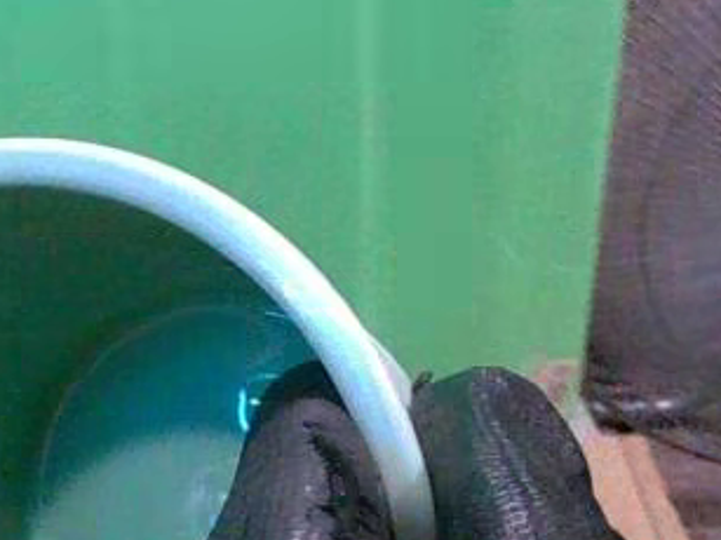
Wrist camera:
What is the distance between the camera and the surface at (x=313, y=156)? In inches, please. 13.0 inches
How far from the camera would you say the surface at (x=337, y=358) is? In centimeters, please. 7.7 centimeters
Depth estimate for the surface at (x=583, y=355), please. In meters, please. 0.371 meters
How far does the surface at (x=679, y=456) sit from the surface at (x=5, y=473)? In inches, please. 25.7 inches
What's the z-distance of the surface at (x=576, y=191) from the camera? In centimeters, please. 34.2 centimeters
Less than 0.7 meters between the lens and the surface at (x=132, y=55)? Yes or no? yes
